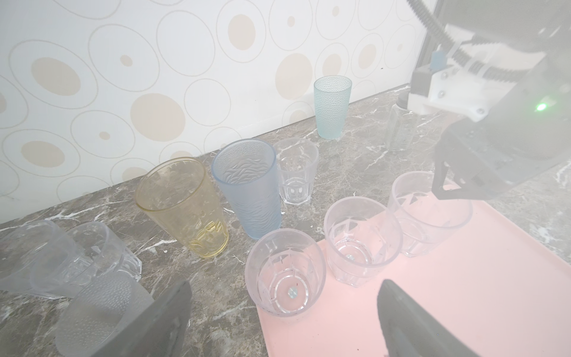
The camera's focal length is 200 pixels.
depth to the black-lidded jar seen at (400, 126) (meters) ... 0.392
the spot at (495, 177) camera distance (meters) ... 0.160
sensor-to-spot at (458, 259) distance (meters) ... 0.276
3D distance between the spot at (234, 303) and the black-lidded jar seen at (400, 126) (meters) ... 0.408
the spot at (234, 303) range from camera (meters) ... 0.275
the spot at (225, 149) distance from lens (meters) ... 0.276
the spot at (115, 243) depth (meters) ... 0.273
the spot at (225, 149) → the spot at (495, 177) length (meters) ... 0.278
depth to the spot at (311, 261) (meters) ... 0.247
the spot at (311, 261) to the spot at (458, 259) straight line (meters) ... 0.210
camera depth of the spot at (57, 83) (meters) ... 0.352
